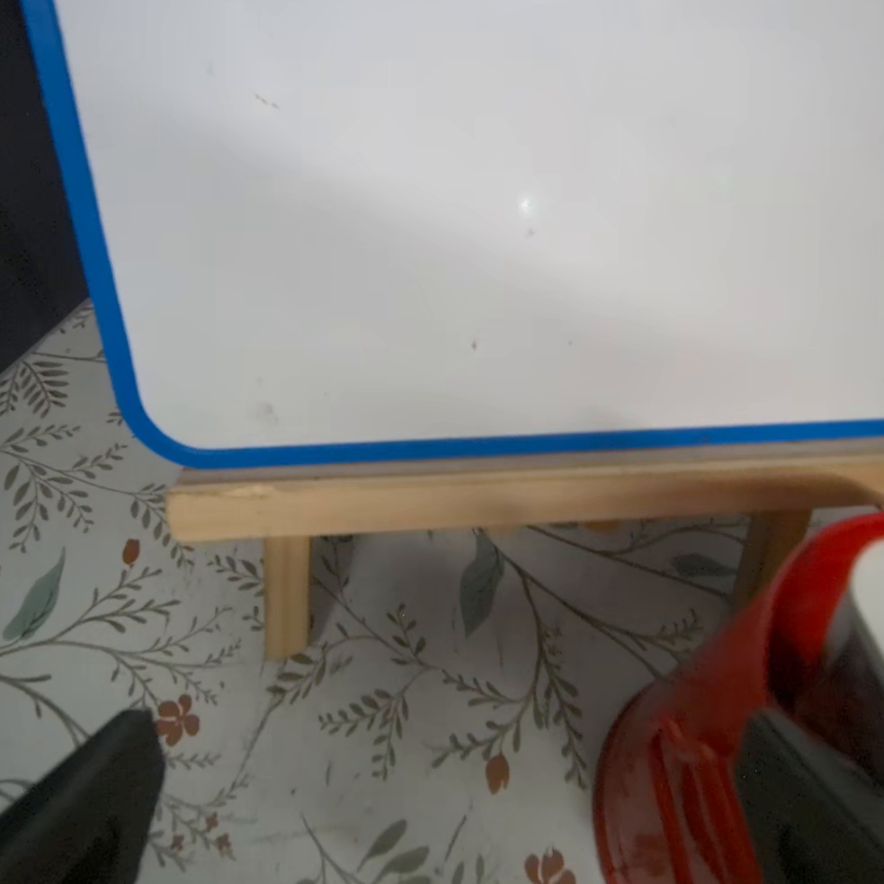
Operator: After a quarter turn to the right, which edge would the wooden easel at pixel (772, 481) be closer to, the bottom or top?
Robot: Bottom.
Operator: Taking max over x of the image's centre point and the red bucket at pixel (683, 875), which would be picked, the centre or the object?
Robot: The object.
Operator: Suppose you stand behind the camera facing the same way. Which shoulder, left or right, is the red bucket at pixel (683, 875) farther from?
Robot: Left.
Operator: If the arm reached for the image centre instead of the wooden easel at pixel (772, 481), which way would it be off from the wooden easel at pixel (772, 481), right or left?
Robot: Left.
